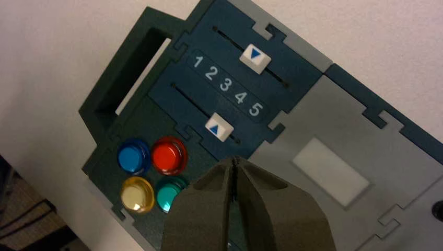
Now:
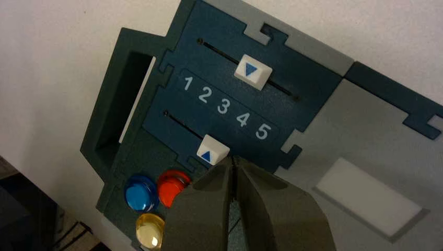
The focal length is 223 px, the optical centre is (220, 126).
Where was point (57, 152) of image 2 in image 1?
[36, 123]
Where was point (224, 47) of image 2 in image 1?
[234, 36]
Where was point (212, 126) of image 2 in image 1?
[213, 100]
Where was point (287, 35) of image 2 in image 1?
[286, 36]
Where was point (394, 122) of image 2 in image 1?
[356, 112]
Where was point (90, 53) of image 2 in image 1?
[97, 31]
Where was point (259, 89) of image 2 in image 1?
[259, 73]
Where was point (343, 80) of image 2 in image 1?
[323, 75]
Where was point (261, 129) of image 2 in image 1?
[254, 107]
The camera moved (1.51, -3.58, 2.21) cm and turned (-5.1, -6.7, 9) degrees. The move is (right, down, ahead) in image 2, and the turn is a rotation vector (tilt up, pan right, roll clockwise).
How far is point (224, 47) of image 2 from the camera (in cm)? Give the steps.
Match in image 1: (234, 36)
Lens distortion: small
Corrected for the turn = (234, 36) rotated by (5.1, 6.7, -9) degrees = (245, 8)
Disparity in y = 8 - 47 = -39 px
Pixels from centre = 8 - 126 = -118 px
Depth = (focal length * move down - pixels from centre * move ahead) / disparity = (223 * (-3.58) - (-118) * 2.21) / (-39) = (-798.34 - (-260.78)) / (-39) = -537.56 / (-39) = 13.8 cm
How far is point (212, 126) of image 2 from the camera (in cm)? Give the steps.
Match in image 1: (213, 100)
Lens distortion: small
Corrected for the turn = (213, 100) rotated by (5.1, 6.7, -9) degrees = (233, 79)
Disparity in y = 79 - 126 = -47 px
Pixels from centre = 79 - 126 = -47 px
Depth = (focal length * move down - pixels from centre * move ahead) / disparity = (223 * (-3.58) - (-47) * 2.21) / (-47) = (-798.34 - (-103.87)) / (-47) = -694.47 / (-47) = 14.8 cm
